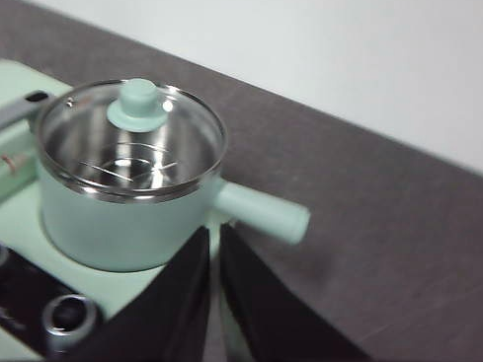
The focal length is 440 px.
Fingertips: closer than 0.2 metres to the mint-green steamer at 130,150? True or false?
Answer:
False.
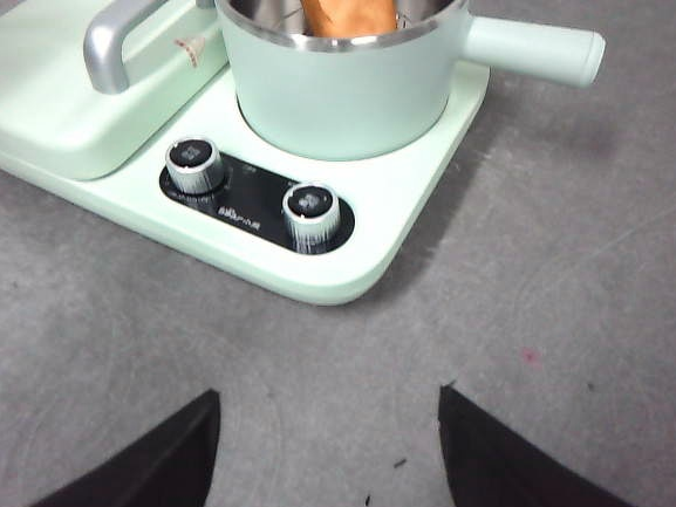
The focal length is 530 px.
Fingertips: closer than 0.16 metres to the lid at 21,98? True or false?
Answer:
False.
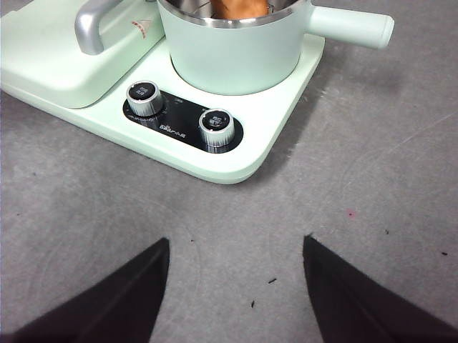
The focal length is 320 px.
Fingertips: closer than 0.5 metres to the orange-brown potato at 236,11? True or false?
Answer:
True.
